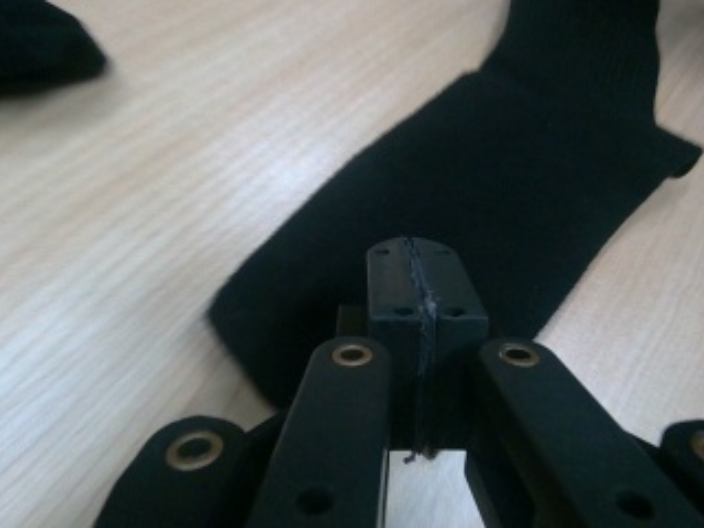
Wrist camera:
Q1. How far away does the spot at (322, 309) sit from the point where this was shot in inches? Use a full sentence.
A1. The distance from the camera to the spot at (322, 309) comes out to 4.8 inches.

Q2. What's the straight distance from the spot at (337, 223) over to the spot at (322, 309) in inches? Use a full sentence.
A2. The direct distance between the spot at (337, 223) and the spot at (322, 309) works out to 1.5 inches.

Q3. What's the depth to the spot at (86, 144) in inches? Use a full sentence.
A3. Measured from the camera, the spot at (86, 144) is 5.8 inches away.

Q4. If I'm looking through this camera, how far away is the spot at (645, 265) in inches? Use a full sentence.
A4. Looking through the camera, the spot at (645, 265) is about 6.5 inches away.

